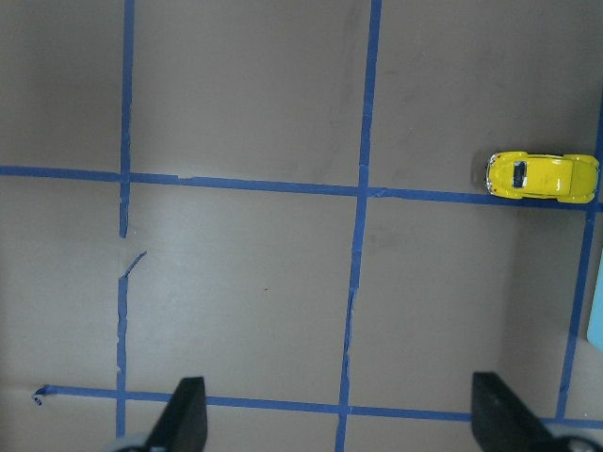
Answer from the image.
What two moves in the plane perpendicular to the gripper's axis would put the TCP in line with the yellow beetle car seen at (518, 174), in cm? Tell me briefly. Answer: Move the gripper 19.3 cm right and 8.3 cm up.
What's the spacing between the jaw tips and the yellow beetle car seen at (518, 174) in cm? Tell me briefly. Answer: Close to 33.8 cm.
